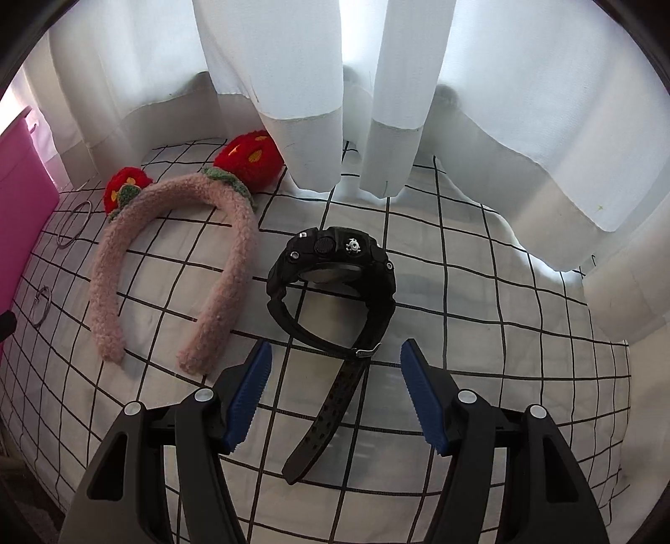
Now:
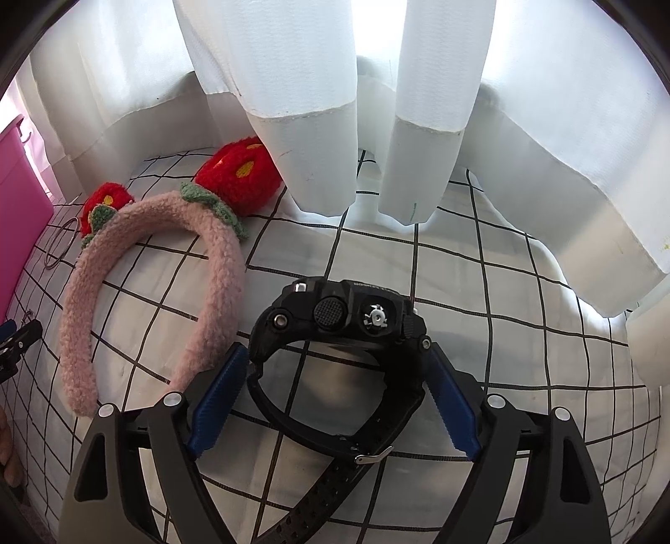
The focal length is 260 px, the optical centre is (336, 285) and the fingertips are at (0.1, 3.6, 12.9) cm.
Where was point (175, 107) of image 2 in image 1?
[185, 102]
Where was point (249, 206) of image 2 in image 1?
[259, 184]
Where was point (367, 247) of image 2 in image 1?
[350, 215]
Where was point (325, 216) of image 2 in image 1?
[317, 192]
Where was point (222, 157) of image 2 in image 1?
[236, 146]
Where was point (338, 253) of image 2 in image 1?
[327, 219]
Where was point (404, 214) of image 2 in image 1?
[379, 190]
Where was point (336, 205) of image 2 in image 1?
[325, 184]
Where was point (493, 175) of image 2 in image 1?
[452, 160]
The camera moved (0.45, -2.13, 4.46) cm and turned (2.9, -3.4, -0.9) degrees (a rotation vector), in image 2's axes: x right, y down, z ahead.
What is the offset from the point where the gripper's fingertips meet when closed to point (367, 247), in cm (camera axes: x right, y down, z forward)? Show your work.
Match in image 1: (350, 215)
Lens distortion: too large to triangulate
Estimated depth ≈ 14.5 cm
Right of the camera = (x - centre x) · depth / focal length = (367 - 336) · 14.5 / 260 = 1.7 cm
Down from the camera = (y - centre y) · depth / focal length = (247 - 285) · 14.5 / 260 = -2.1 cm
From the fingertips = (right, down, depth) - fingertips = (1.7, -2.1, 14.5) - (0.1, 3.6, 12.9) = (1.6, -5.7, 1.6) cm
Between the fingers? no
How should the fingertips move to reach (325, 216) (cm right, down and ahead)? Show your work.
Match in image 1: (317, 192)
Lens distortion: small
Without the rotation = (317, 192) rotated by (-2.9, 3.4, 0.9) degrees = (334, 207)
Disparity in x = 334 - 325 = 9 px, too small to triangulate
Estimated depth ≈ 14.9 cm
Right of the camera ≈ -0.7 cm
Down from the camera ≈ -4.1 cm
From the fingertips = (right, down, depth) - fingertips = (-0.7, -4.1, 14.9) - (0.1, 3.6, 12.9) = (-0.8, -7.7, 2.0) cm
Between the fingers? no
